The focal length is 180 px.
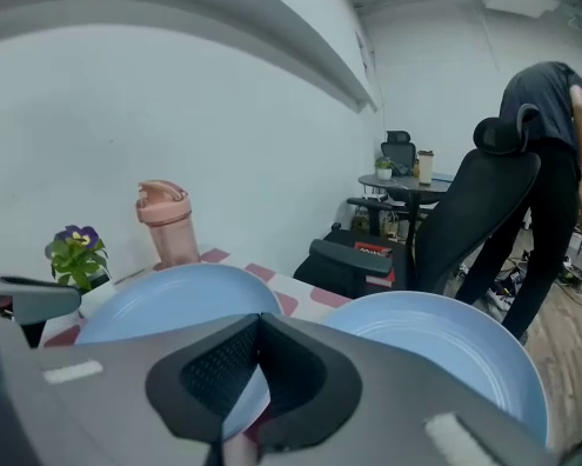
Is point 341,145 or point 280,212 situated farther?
point 341,145

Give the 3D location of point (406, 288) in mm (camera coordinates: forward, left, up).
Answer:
(626, -446, -213)

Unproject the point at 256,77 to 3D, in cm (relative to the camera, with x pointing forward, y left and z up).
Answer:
(50.1, 10.2, 56.2)

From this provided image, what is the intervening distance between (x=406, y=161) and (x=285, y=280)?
2.355 meters

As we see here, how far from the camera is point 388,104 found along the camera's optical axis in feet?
6.537

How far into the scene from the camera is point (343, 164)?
134.1cm

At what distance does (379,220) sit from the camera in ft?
3.081

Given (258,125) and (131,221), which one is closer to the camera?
(131,221)

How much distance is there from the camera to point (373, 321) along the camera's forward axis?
19.6cm

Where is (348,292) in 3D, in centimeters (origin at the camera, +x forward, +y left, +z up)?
(56.1, -18.9, -19.1)

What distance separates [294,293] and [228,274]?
0.345ft

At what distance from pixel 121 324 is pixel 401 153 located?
8.492 feet

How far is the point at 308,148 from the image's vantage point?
861 mm

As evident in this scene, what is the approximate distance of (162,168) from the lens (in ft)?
1.061

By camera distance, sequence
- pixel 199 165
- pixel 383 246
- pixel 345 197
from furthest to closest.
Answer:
pixel 345 197 → pixel 383 246 → pixel 199 165

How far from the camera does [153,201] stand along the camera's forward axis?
0.232 meters

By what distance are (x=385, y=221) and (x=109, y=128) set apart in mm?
2000

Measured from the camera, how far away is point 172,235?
24.8cm

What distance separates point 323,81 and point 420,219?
1.799 meters

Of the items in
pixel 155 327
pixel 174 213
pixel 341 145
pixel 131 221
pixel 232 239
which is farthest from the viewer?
pixel 341 145

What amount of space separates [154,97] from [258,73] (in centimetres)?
41.3

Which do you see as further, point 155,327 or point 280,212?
point 280,212

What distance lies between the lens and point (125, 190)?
0.859 ft
